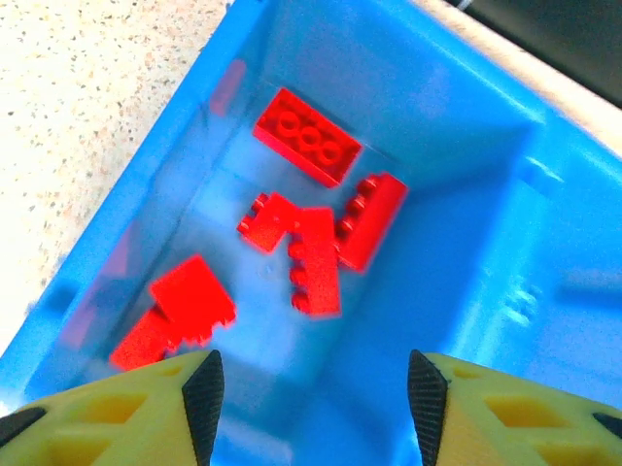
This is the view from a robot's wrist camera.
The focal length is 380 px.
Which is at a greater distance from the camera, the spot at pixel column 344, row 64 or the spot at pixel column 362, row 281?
the spot at pixel column 362, row 281
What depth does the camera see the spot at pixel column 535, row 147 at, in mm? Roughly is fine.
175 mm
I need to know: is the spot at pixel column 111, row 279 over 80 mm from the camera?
yes
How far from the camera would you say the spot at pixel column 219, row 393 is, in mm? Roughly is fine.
91 mm
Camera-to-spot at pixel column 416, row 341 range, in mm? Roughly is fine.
177 mm
